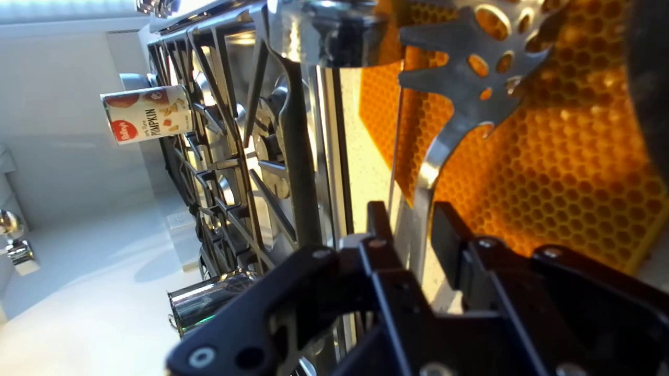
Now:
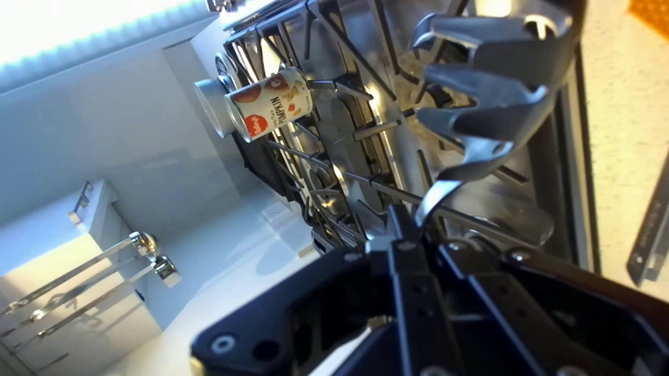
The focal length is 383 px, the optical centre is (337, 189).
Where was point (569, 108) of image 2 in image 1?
[335, 184]
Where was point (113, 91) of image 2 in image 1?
[40, 60]
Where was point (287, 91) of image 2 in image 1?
[166, 106]
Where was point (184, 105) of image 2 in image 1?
hidden
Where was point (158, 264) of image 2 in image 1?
[15, 248]
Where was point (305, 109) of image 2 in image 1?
[183, 127]
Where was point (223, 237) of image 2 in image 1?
[116, 234]
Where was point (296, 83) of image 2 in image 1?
[177, 101]
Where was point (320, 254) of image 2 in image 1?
[203, 272]
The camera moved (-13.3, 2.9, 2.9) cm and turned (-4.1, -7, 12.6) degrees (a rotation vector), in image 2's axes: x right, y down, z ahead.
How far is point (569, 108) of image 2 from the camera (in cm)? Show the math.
Same point in image 1: (335, 184)
Lens distortion: small
Corrected for the turn = (335, 184) rotated by (4.1, 7, -12.6) degrees = (378, 152)
Parallax in x = 378 - 569 = -191 px
Pixels from centre = 378 - 337 = 41 px
Depth = (focal length × move right - pixels from centre × move ahead) / parallax = (383 × (-13.3) - 41 × 2.9) / (-191) = (-5093.9 - 118.9) / (-191) = -5212.8 / (-191) = 27.3 cm
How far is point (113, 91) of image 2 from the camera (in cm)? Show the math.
Same point in image 1: (40, 60)
Lens distortion: small
Corrected for the turn = (40, 60) rotated by (4.1, 7, -12.6) degrees = (82, 101)
Parallax in x = 82 - 113 = -31 px
Pixels from centre = 82 - 337 = -255 px
Depth = (focal length × move right - pixels from centre × move ahead) / parallax = (383 × (-13.3) - (-255) × 2.9) / (-31) = (-5093.9 - (-739.5)) / (-31) = -4354.4 / (-31) = 140.5 cm
